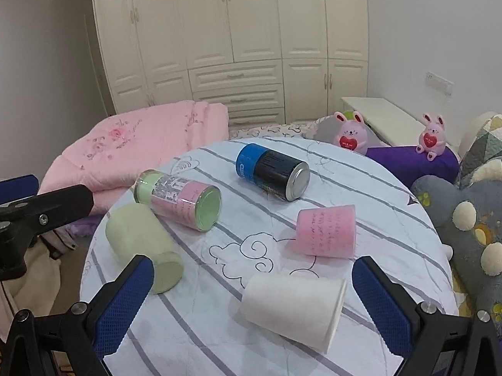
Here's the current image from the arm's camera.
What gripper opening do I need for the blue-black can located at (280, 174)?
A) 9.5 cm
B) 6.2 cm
B) 6.2 cm
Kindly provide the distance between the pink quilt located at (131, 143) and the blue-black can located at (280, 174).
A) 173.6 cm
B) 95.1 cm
B) 95.1 cm
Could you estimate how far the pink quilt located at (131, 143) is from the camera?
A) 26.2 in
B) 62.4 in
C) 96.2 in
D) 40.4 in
D) 40.4 in
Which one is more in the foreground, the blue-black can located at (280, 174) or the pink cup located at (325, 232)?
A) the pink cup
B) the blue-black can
A) the pink cup
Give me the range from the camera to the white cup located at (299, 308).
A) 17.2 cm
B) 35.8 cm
A) 17.2 cm
